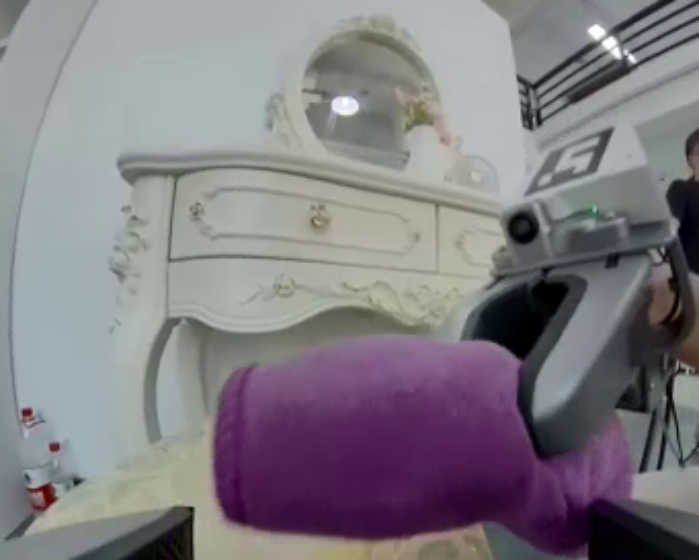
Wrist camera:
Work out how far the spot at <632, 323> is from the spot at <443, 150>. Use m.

0.765 m

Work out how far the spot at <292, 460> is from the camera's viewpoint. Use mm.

63 mm

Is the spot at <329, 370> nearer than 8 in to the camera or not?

yes

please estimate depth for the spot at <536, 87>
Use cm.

334.1 cm

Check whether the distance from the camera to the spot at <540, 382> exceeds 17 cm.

no

